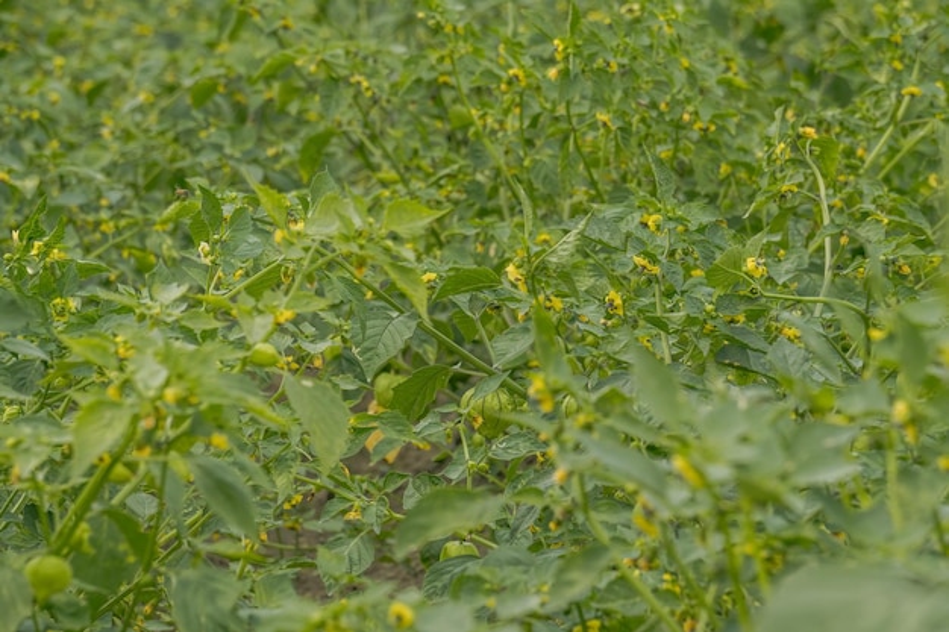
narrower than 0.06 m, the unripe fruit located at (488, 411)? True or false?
True.

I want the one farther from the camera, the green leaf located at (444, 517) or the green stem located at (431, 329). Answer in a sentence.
When the green leaf located at (444, 517) and the green stem located at (431, 329) are compared by camera distance, the farther is the green stem.

